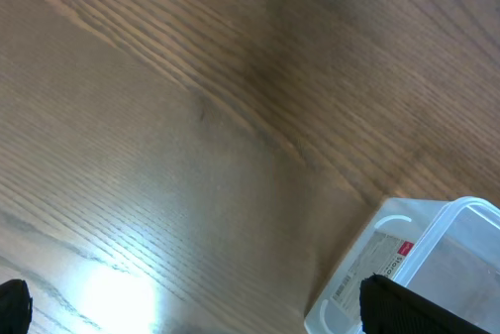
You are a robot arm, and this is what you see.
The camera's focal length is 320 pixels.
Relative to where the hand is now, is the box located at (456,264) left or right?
Right

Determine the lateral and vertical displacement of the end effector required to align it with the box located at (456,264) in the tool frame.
27.0 cm right / 15.9 cm down

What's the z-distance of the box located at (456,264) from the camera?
About 34.0 cm

